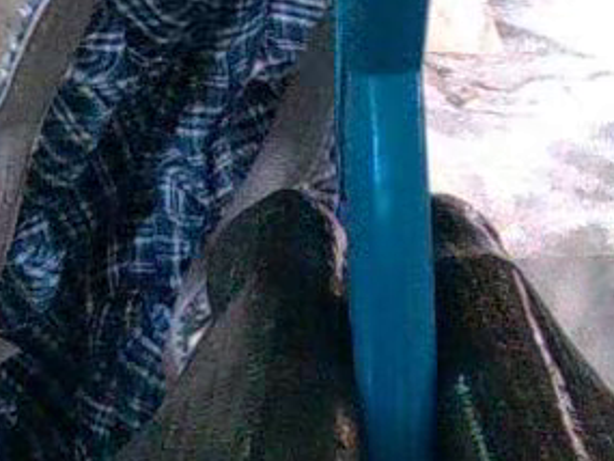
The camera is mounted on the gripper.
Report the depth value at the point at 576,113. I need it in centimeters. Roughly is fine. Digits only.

115

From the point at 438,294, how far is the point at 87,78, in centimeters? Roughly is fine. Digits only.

12

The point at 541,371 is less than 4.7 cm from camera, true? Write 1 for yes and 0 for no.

0

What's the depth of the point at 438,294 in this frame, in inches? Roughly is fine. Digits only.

3

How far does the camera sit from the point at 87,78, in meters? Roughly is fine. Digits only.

0.18

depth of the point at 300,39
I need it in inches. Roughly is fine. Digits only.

7

